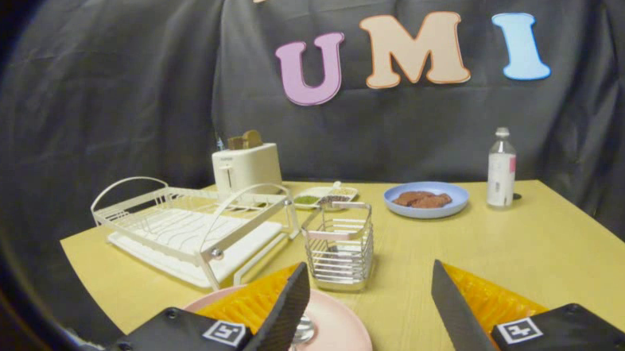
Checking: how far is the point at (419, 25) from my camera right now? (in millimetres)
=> 675 millimeters
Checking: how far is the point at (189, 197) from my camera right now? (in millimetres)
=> 621 millimeters
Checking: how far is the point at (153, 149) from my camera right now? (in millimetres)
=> 892 millimeters
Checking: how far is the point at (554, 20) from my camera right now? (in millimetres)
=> 410 millimeters
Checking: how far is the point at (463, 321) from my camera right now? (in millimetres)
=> 75 millimeters
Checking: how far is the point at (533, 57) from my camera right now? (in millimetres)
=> 506 millimeters
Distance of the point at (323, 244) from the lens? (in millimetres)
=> 354 millimeters
